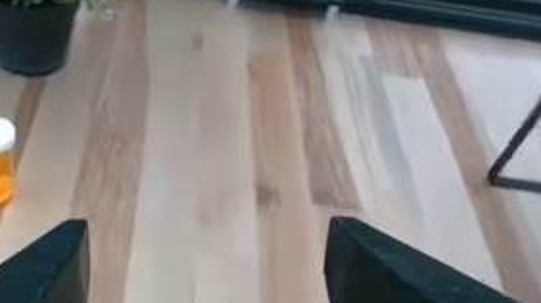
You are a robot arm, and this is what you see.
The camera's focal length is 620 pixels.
Q: Where along the depth axis is point (365, 23), counting from the camera? Answer in meters.
A: It's roughly 0.70 m from the lens.
Q: Where along the depth axis is point (386, 190), counting from the camera? Answer in meters.
A: It's roughly 0.52 m from the lens.
Q: Where along the depth axis is point (56, 198), counting from the camera? Answer in meters.
A: It's roughly 0.42 m from the lens.
Q: Where along the depth axis is point (305, 6), counting from the camera? Answer in meters.
A: It's roughly 0.68 m from the lens.
